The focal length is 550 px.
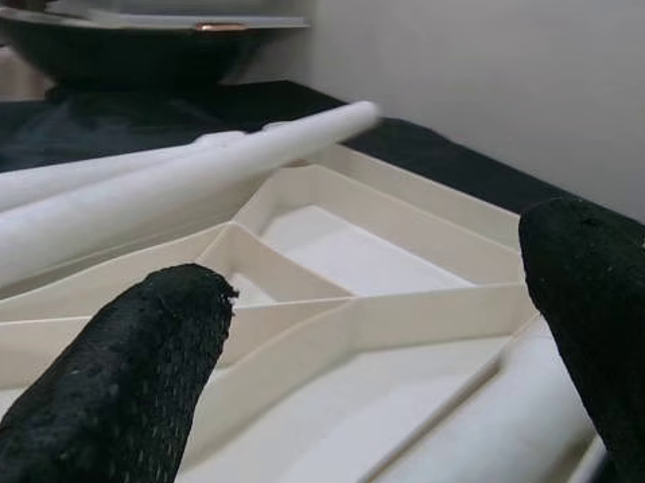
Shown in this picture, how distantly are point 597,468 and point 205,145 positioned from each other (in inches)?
12.01

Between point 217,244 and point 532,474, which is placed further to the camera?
point 217,244

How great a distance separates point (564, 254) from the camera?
0.08m

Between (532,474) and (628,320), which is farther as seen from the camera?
(532,474)

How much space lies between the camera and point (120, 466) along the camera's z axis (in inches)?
2.47

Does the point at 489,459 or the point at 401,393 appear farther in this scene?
the point at 401,393

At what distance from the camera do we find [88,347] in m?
0.07

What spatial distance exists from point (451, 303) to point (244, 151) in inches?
7.27

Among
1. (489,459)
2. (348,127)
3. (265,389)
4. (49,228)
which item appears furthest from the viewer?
(348,127)

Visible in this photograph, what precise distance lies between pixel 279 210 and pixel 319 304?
15.8cm

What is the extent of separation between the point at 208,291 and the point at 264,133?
1.047 ft

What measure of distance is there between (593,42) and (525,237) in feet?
1.54

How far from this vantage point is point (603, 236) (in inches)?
3.21

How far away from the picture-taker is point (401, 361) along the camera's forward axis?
0.26 metres

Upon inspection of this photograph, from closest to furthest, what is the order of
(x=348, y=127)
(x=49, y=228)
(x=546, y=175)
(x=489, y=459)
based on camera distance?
1. (x=489, y=459)
2. (x=49, y=228)
3. (x=348, y=127)
4. (x=546, y=175)

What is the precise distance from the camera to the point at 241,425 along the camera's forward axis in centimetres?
22.1

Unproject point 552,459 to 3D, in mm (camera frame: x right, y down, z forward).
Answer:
(84, 80, 193)

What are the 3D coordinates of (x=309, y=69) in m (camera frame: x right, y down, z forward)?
(-0.019, -0.244, 0.767)

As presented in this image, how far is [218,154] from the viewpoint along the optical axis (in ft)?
1.21

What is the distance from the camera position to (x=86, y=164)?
35.0 centimetres

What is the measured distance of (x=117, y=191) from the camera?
0.32m

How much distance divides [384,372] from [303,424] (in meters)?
0.05

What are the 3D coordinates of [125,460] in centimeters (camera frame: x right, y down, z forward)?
(-2.3, 2.5, 6.4)
